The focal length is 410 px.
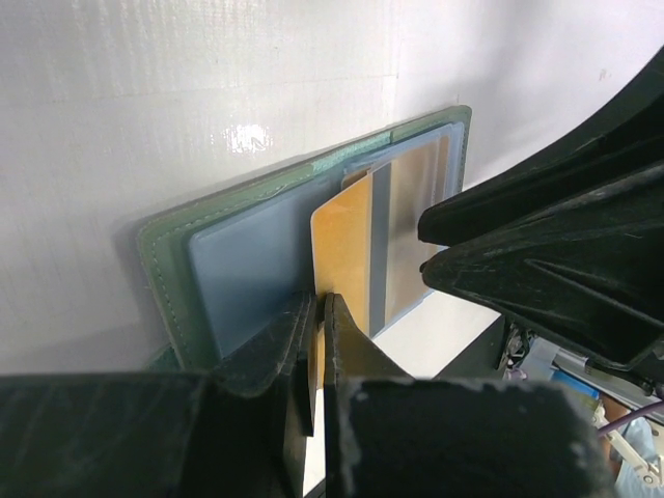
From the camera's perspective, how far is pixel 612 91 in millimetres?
369

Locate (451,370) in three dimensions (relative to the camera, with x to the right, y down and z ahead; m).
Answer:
(0.095, 0.097, 0.334)

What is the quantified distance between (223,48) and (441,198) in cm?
12.5

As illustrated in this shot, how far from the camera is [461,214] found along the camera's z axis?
0.167 meters

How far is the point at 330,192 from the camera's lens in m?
0.140

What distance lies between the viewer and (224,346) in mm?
130

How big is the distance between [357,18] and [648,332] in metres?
0.142

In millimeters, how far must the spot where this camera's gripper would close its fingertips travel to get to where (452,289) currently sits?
49

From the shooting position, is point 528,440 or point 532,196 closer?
point 528,440

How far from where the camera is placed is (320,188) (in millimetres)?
135

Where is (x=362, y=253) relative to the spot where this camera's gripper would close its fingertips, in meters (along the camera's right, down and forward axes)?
(0.015, -0.016, 0.012)

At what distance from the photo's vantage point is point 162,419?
0.031 m

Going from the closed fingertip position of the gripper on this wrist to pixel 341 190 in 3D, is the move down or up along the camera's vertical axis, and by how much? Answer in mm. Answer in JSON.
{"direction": "up", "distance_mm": 38}

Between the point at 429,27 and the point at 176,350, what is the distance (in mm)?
143

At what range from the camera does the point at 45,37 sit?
0.246 feet

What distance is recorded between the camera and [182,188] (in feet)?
0.345

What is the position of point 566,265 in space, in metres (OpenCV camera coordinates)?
(0.079, 0.004, 0.139)

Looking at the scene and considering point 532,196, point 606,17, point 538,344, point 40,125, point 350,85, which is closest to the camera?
point 40,125

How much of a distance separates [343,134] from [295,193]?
0.029 metres

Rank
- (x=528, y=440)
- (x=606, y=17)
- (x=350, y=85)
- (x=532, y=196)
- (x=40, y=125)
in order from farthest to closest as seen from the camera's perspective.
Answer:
(x=606, y=17)
(x=532, y=196)
(x=350, y=85)
(x=40, y=125)
(x=528, y=440)

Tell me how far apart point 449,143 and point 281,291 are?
0.102 meters

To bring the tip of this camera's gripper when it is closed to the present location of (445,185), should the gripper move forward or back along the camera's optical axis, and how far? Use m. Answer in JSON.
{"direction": "forward", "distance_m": 0.042}

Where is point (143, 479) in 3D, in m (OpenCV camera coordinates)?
(-0.014, 0.016, 0.029)

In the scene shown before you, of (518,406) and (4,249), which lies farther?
(4,249)

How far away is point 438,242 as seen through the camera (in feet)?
0.585

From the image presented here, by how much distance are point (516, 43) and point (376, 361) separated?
0.195 m

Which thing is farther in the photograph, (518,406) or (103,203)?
(103,203)
